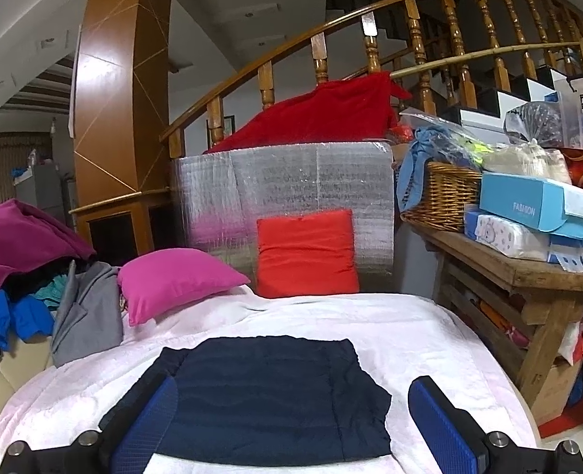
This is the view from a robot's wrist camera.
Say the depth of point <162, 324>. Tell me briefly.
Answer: From the lens, point <162, 324> is about 84.8 centimetres away.
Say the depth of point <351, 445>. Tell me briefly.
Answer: From the lens, point <351, 445> is about 32.9 centimetres away.
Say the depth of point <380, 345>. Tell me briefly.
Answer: From the lens, point <380, 345> is about 67.0 centimetres away.
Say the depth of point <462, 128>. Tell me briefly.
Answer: From the lens, point <462, 128> is about 78.0 centimetres away.
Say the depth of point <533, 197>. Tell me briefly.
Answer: From the lens, point <533, 197> is about 47.2 centimetres away.
